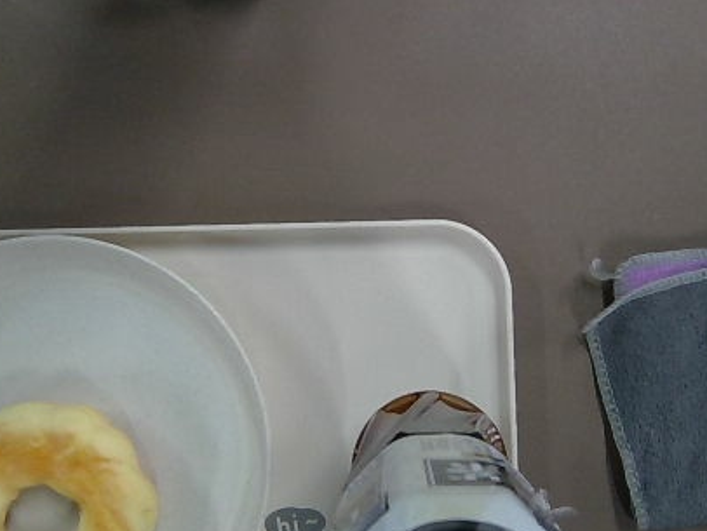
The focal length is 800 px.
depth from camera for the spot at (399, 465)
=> 22.4 cm
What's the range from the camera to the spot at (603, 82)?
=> 38.5 cm
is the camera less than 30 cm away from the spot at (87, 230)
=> No
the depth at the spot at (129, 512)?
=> 35.5 cm
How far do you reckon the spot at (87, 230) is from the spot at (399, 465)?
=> 22.7 cm
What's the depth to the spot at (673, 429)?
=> 36.4 cm
